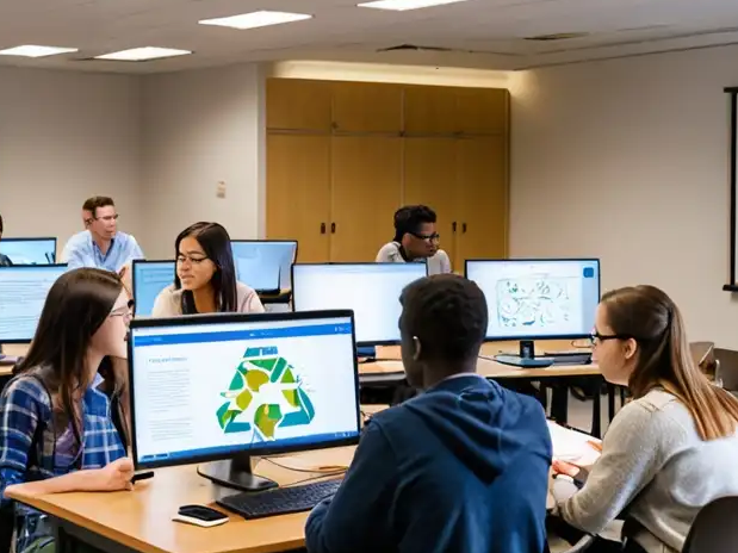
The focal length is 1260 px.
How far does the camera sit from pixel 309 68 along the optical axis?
10.6m

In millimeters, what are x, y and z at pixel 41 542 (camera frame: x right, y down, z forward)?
(-799, 648, 3077)

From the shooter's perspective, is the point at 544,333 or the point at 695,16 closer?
the point at 544,333

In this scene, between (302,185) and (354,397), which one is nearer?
(354,397)

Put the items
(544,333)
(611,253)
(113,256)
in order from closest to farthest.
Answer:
(544,333)
(113,256)
(611,253)

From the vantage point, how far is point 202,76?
11.0m

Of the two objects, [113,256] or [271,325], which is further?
[113,256]

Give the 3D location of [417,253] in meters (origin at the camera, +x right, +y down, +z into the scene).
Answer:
(0.26, -0.12, 6.63)

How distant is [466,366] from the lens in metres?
2.50

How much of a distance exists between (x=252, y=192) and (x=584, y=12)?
3.75 meters

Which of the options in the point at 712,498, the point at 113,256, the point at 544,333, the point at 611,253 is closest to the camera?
the point at 712,498

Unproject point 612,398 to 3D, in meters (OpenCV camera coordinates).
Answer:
(1.23, 0.62, 6.43)

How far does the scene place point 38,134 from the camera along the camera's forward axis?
11.3 m

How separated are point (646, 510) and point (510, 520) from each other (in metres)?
0.66

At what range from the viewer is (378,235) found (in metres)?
10.8

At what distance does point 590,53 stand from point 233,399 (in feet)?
23.9

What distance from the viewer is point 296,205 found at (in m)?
10.4

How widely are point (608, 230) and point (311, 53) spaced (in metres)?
2.75

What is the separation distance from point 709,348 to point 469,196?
5.98m

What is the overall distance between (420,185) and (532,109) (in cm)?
117

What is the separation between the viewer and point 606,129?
10047 mm

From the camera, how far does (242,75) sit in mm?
10465

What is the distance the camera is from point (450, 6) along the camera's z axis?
285 inches
